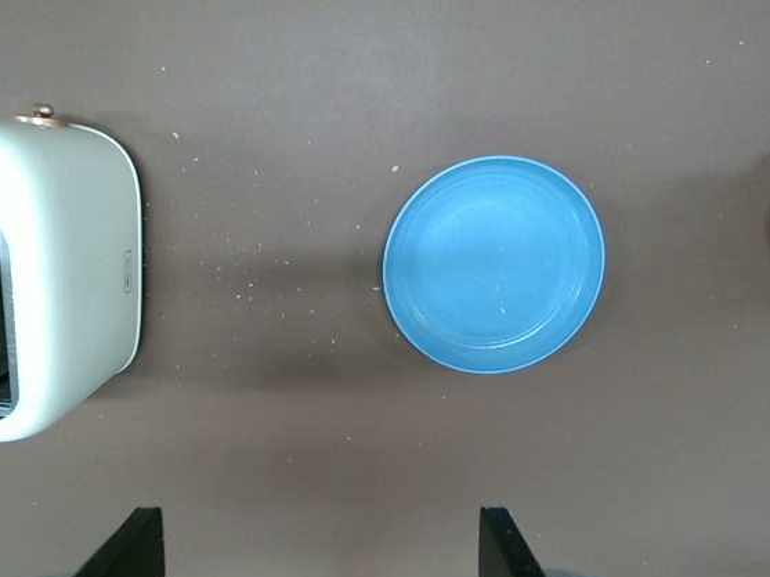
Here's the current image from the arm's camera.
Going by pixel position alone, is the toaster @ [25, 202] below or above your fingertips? Above.
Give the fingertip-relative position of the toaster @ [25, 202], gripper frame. Left 198 mm, up 118 mm and forward 180 mm.
